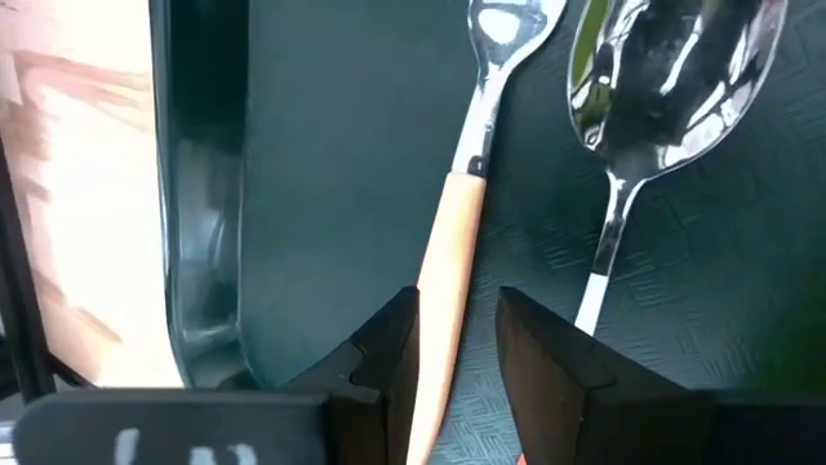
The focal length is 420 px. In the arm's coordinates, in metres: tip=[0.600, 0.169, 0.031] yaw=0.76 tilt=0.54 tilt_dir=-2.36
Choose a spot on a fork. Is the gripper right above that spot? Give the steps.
Fork: pixel (444, 264)
Going straight down, the gripper lands at: (469, 288)
Offset right in the image ≈ -0.007 m
Offset up in the image ≈ 0.007 m
Image right, in the arm's axes = (cos(yaw), sin(yaw)) = (cos(0.76), sin(0.76)) = (0.725, 0.689)
Image up, in the arm's axes = (-sin(yaw), cos(yaw)) = (-0.689, 0.725)
Move = offset right · image right + offset up · image up = -0.007 · (0.725, 0.689) + 0.007 · (-0.689, 0.725) = (-0.010, 0.000) m
Goal = tip + move = (0.600, 0.169) + (-0.010, 0.000) = (0.590, 0.169) m
Length of the move = √((-0.010)² + 0.000²) = 0.010 m
Lined up (within 0.02 m)? 0.010 < 0.02, so yes
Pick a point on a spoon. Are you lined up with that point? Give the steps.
Spoon: pixel (665, 65)
Going straight down, the gripper lands at: (469, 288)
Offset right in the image ≈ 0.037 m
Offset up in the image ≈ 0.059 m
Image right, in the arm's axes = (cos(yaw), sin(yaw)) = (cos(0.76), sin(0.76)) = (0.725, 0.689)
Image up, in the arm's axes = (-sin(yaw), cos(yaw)) = (-0.689, 0.725)
Move = offset right · image right + offset up · image up = 0.037 · (0.725, 0.689) + 0.059 · (-0.689, 0.725) = (-0.014, 0.068) m
Goal = tip + move = (0.600, 0.169) + (-0.014, 0.068) = (0.586, 0.237) m
Length of the move = √((-0.014)² + 0.068²) = 0.069 m
Lined up (within 0.02 m)? 0.069 ≥ 0.02, so no
